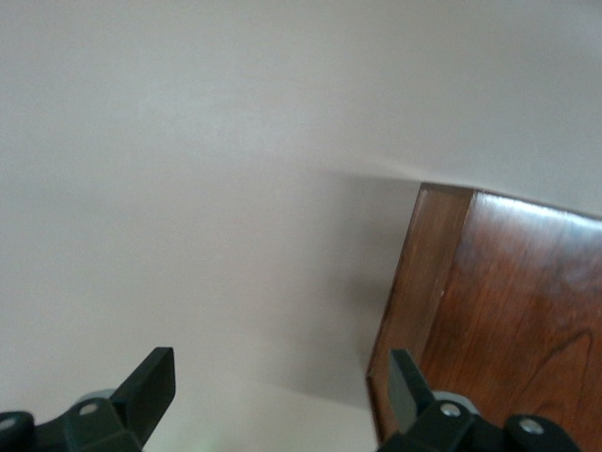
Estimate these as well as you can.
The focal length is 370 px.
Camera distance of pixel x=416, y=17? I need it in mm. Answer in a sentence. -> Looking through the camera, pixel x=416, y=17 is about 539 millimeters away.
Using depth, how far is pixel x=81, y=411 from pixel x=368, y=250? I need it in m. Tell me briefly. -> Straight-line distance, pixel x=81, y=411 to pixel x=368, y=250: 0.521 meters.
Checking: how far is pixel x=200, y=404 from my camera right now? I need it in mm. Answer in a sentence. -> Pixel x=200, y=404 appears at a camera distance of 659 millimeters.
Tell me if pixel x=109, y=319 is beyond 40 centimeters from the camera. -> yep
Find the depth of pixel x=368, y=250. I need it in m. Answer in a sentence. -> The distance between the lens and pixel x=368, y=250 is 0.597 meters.
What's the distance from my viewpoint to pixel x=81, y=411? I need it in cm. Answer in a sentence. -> Pixel x=81, y=411 is at a depth of 10.5 centimeters.
